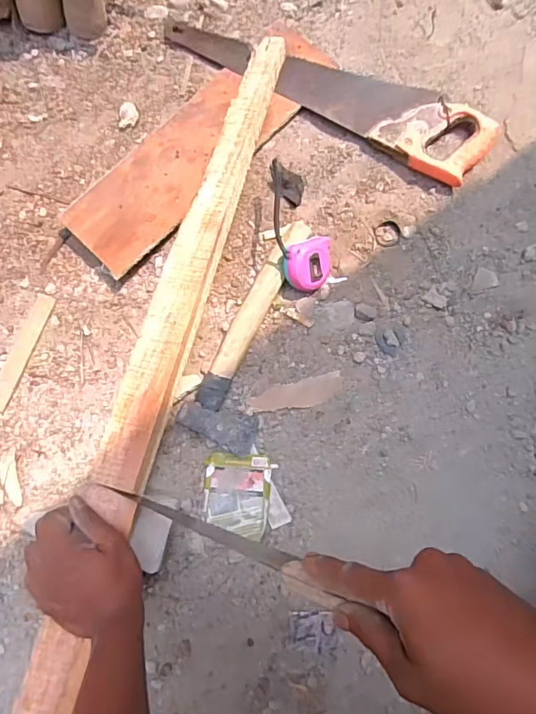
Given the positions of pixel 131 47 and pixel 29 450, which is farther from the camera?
pixel 131 47

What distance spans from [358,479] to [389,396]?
11.9 cm

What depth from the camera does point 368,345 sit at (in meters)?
0.642

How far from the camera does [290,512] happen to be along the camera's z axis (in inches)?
23.31

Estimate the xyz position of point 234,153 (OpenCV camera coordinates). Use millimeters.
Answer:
(-44, -269, 612)

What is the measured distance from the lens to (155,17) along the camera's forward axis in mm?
719

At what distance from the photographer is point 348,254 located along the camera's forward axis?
668mm

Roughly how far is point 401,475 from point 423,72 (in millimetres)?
601

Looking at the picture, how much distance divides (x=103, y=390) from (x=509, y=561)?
558 mm

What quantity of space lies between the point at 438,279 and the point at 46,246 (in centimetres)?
56.2

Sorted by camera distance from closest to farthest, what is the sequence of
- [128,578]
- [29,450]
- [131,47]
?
[128,578] < [29,450] < [131,47]

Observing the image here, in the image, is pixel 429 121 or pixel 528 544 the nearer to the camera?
pixel 528 544

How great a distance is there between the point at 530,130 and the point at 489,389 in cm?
39.0

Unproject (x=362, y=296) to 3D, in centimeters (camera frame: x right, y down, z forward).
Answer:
(13.4, -8.6, 65.6)

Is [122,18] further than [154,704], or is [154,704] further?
[122,18]

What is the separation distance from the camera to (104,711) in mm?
333

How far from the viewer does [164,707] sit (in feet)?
1.799

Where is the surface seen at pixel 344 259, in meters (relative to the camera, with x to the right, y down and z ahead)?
(0.110, -0.140, 0.667)

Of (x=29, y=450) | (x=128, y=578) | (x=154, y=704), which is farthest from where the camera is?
(x=29, y=450)

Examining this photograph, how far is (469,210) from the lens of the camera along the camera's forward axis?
2.216ft

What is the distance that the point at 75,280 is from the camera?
65.7 centimetres

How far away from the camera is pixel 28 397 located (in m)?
0.630

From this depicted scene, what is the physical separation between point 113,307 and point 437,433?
475mm
